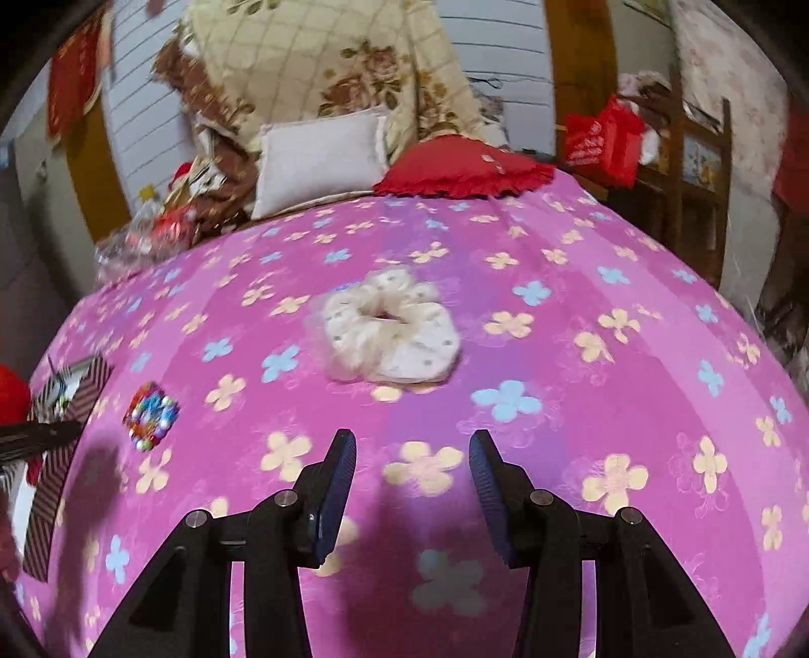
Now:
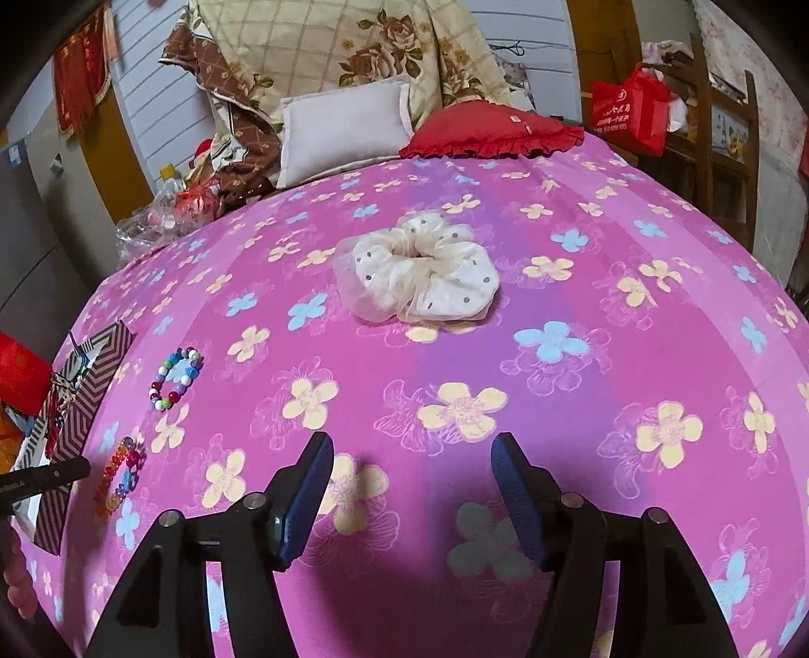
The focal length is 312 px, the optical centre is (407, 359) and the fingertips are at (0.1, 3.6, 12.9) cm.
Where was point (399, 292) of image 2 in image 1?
[366, 353]
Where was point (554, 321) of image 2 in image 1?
[511, 380]
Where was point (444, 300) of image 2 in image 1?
[407, 363]
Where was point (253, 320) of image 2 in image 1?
[229, 368]
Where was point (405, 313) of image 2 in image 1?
[371, 373]
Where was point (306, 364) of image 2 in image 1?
[281, 417]
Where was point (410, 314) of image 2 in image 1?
[376, 374]
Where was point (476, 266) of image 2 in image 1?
[439, 328]
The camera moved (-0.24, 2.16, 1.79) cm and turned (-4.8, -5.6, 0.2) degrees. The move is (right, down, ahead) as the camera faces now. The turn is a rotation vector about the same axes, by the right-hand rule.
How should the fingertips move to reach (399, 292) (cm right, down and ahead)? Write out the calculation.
Same point in image 1: (366, 353)
Lens distortion: small
Corrected for the turn = (366, 353) rotated by (4.8, 5.6, -0.2) degrees = (397, 327)
Shift in y = 327 - 292 = 35 px
Pixels from centre = 327 - 359 = -32 px
Depth = (focal length * move down - pixels from centre * move ahead) / shift = (312 * 2.16 - (-32) * 1.79) / 35 = (673.92 - (-57.28)) / 35 = 731.2 / 35 = 20.9 cm
Right of the camera = (x - centre x) * depth / focal length = (399 - 407) * 20.9 / 312 = -0.5 cm
Down from the camera = (y - centre y) * depth / focal length = (292 - 359) * 20.9 / 312 = -4.5 cm
From the fingertips = (right, down, depth) - fingertips = (-0.5, -4.5, 20.9) - (0.1, 3.6, 12.9) = (-0.6, -8.1, 8.0) cm
Between the fingers? no
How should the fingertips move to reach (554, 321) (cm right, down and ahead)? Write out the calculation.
Same point in image 1: (511, 380)
Lens distortion: too large to triangulate
Estimated depth: about 18.7 cm
Right of the camera: about 9.6 cm
Down from the camera: about -2.5 cm
From the fingertips = (right, down, depth) - fingertips = (9.6, -2.5, 18.7) - (0.1, 3.6, 12.9) = (9.5, -6.1, 5.8) cm
Between the fingers? no
